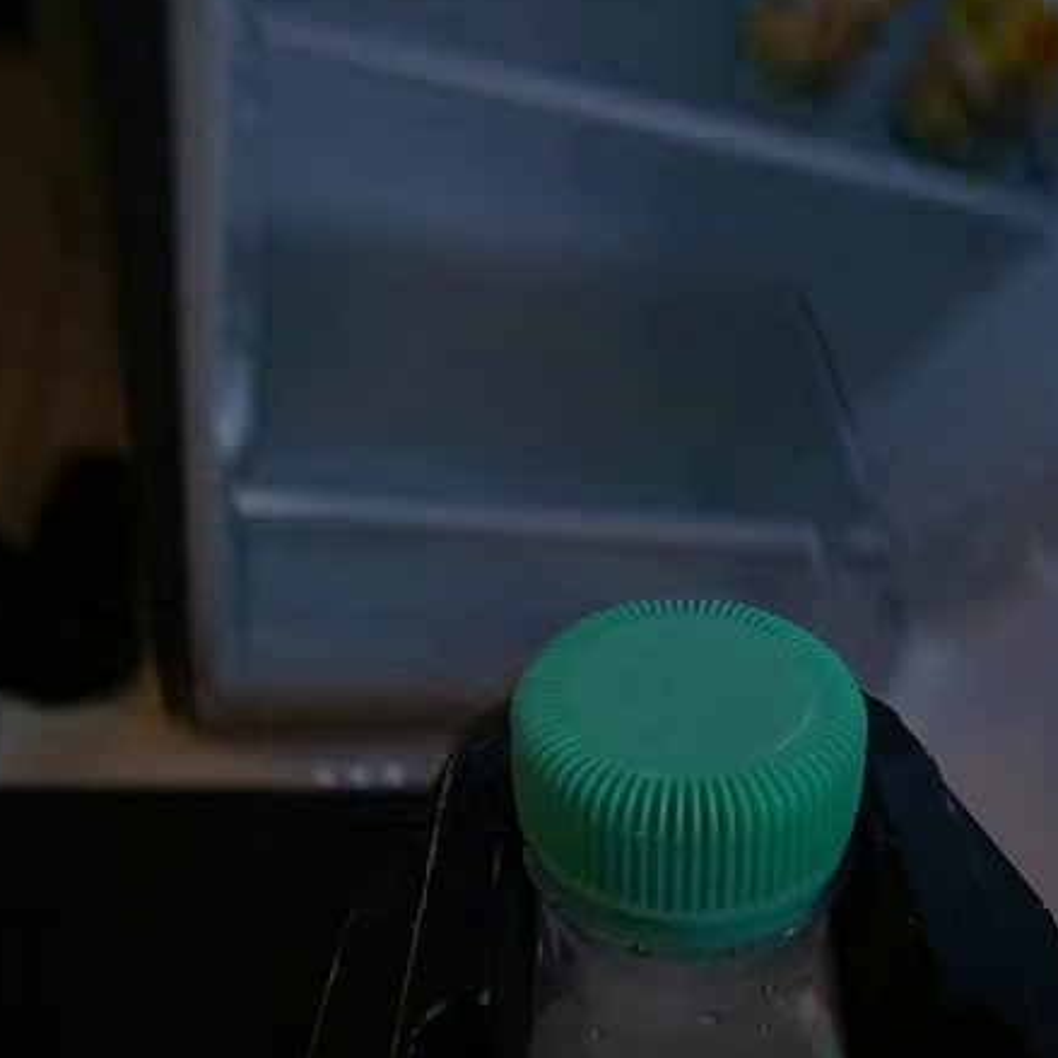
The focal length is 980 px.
What's the depth to the green ribbed cap at (x=685, y=731)? Tell me briefly. 2.8 inches, roughly.
Quick check: the green ribbed cap at (x=685, y=731) wider than 2 inches? no
